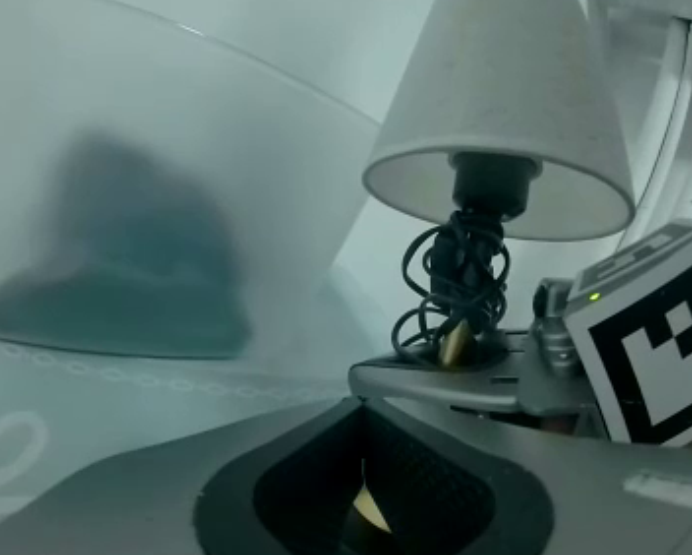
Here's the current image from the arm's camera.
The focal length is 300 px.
Please report the distance between the lens and the point at (378, 18).
Options: 373 millimeters | 217 millimeters
Answer:
373 millimeters
Determine whether the point at (339, 374) is located at a distance greater than 500 millimeters from the camera.
Options: No | Yes
Answer:
No
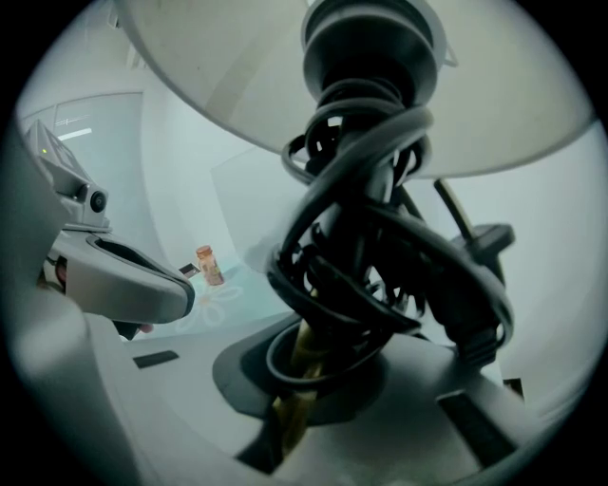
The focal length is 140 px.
Please report the distance between the lens and the point at (256, 294).
Options: 252 millimeters | 379 millimeters
Answer:
252 millimeters
Determine whether the point at (209, 263) is located at a distance greater than 350 millimeters from the camera.
Options: No | Yes
Answer:
No
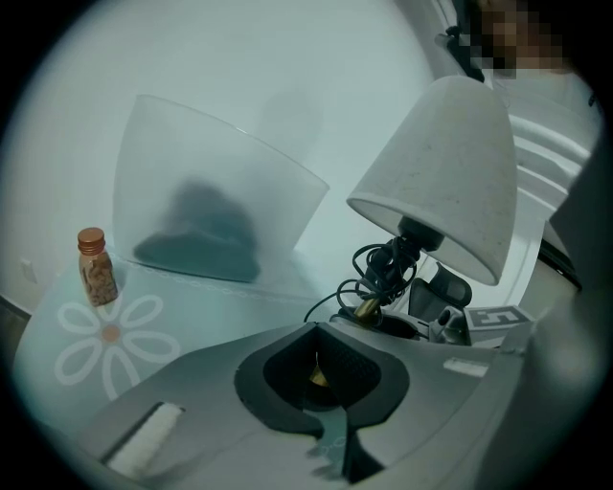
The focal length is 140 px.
Please report the distance between the lens and the counter at pixel (221, 306).
Options: 124 millimeters | 194 millimeters
Answer:
194 millimeters
Determine whether the point at (266, 216) is located at a distance greater than 100 millimeters from the camera.
Options: No | Yes
Answer:
Yes
